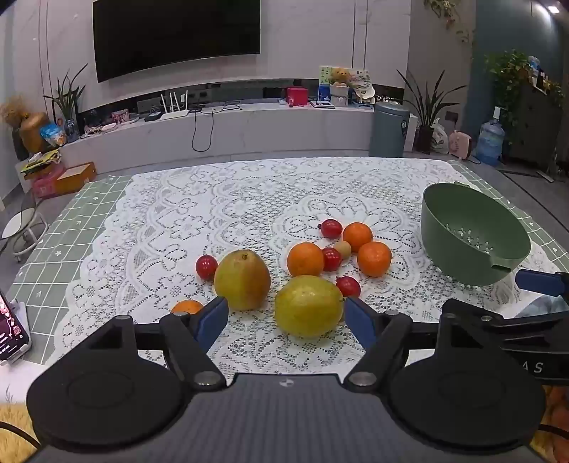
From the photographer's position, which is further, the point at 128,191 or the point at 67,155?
the point at 67,155

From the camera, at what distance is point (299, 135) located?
1.752 m

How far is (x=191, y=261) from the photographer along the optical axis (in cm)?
36.5

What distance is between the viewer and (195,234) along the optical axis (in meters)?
0.414

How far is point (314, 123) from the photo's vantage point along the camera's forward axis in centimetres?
171.2

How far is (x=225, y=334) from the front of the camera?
276mm

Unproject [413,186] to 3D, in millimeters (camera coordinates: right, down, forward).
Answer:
(297, -119, 559)

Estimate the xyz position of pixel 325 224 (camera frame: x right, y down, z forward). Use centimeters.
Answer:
(6.0, -2.0, 39.8)

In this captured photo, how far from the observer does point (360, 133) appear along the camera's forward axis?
5.874 ft

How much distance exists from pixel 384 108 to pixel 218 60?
1.198 m

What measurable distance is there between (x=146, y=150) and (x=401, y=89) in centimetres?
207.3

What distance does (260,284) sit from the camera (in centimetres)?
27.9

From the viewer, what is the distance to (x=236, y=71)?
1.620 meters

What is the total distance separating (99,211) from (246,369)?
1.557 feet

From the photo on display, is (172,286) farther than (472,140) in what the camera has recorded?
No

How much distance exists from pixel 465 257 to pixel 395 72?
2.117 metres

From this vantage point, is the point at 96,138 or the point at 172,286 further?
the point at 96,138

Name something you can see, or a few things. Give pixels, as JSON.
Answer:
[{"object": "phone", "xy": [11, 331]}]
